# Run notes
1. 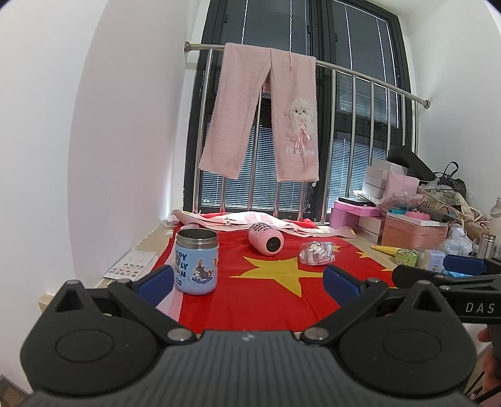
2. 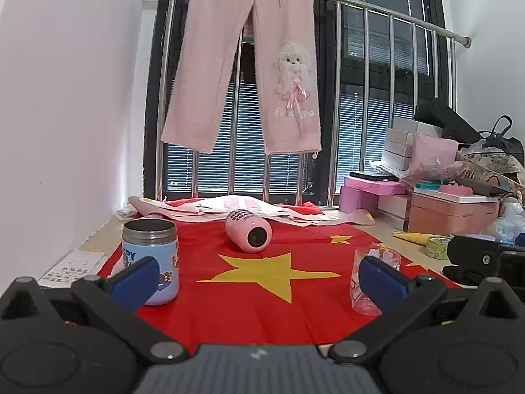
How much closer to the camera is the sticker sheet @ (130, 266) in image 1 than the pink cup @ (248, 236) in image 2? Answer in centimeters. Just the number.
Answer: 16.9
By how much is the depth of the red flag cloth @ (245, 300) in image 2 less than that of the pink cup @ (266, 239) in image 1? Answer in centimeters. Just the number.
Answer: 21.0
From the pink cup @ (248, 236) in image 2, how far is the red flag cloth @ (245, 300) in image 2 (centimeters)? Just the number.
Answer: 22.4
